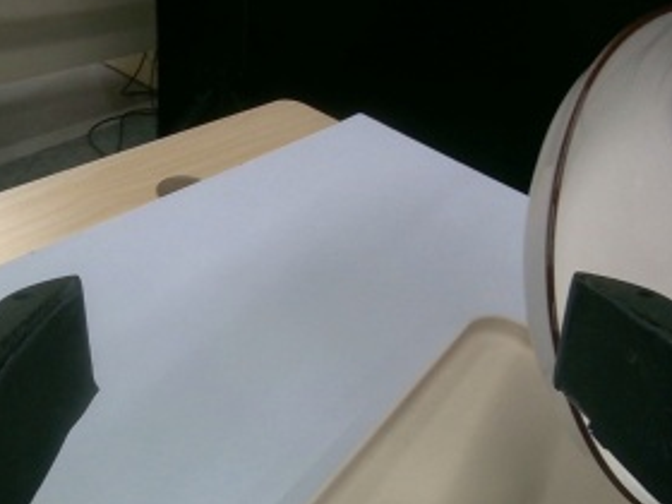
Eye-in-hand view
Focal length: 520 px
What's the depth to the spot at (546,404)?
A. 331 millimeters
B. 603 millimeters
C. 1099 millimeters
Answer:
A
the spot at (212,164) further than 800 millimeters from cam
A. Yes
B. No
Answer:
B
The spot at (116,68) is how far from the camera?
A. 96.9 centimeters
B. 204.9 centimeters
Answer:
B
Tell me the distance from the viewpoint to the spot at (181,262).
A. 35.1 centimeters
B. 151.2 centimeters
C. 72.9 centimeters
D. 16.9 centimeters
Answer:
A
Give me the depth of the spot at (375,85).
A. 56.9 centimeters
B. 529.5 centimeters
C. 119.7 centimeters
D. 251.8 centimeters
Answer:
C
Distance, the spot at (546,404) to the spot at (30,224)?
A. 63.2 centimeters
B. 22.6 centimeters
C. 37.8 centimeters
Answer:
C
